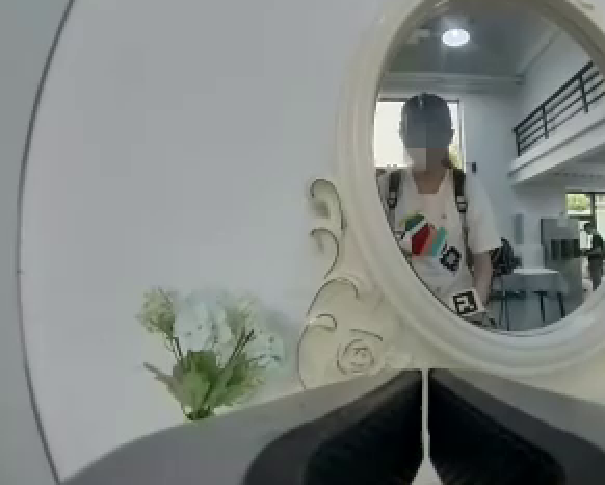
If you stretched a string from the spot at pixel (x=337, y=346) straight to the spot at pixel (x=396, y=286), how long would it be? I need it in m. roughly 0.109 metres
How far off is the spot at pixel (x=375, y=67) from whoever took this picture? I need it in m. roughly 0.389 metres
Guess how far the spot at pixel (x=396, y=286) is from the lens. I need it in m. roughly 0.376 metres
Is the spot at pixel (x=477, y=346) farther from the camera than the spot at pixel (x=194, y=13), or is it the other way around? the spot at pixel (x=194, y=13)
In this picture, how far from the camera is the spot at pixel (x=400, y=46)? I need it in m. roughly 0.403 metres
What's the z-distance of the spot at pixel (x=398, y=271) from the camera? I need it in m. roughly 0.376 metres
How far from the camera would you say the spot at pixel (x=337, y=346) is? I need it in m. roughly 0.401 metres
